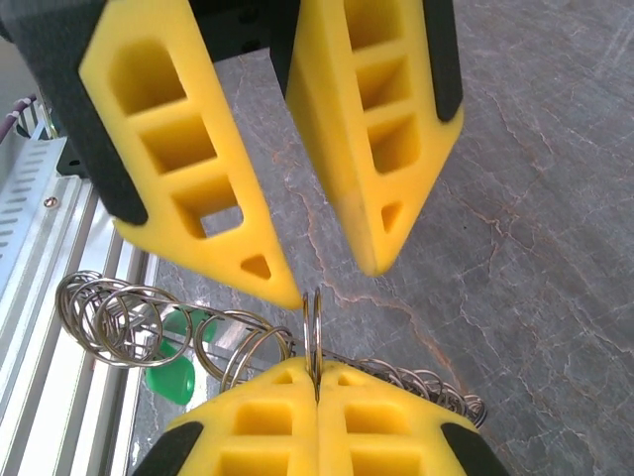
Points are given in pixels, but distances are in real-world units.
[INFO] spatial distance the point at column 183, row 116 to the point at column 106, row 152: 0.6 inches
[INFO] distance camera to the point at column 349, row 319: 9.5 inches
[INFO] viewer distance to the point at column 251, row 62: 16.1 inches
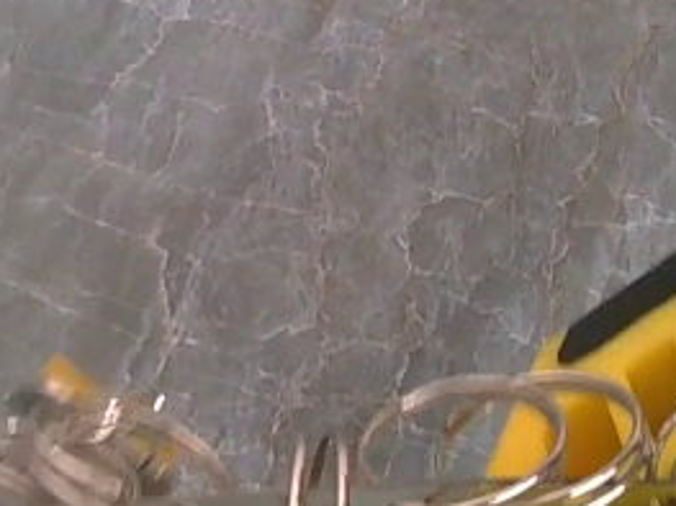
[INFO] spatial distance the point at column 512, row 445 to the point at column 376, row 21: 6.0 inches
[INFO] distance camera to the point at column 427, row 122: 10.1 inches
[INFO] viewer distance to the point at column 327, row 211: 9.6 inches
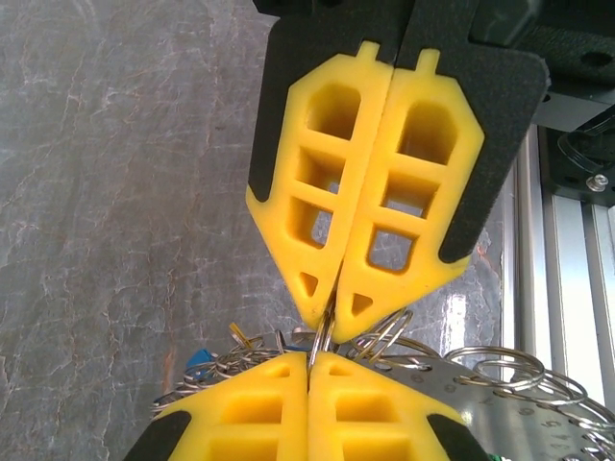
[INFO] spatial distance the point at column 200, row 245 to the point at column 498, row 99: 8.6 inches
[INFO] distance camera to the point at column 445, row 330: 9.3 inches
[INFO] viewer distance to the point at column 498, row 99: 2.6 inches
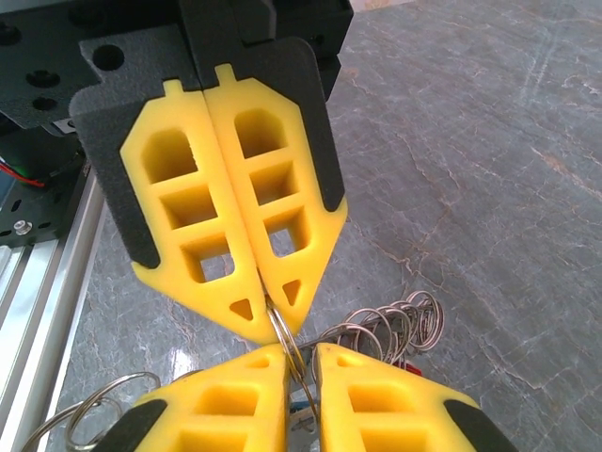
[INFO] spatial distance the point at column 399, row 177 to the point at column 237, row 191: 10.1 inches
[INFO] distance camera to the point at column 54, row 70: 3.4 inches
[INFO] viewer distance to the point at column 237, row 191: 3.3 inches
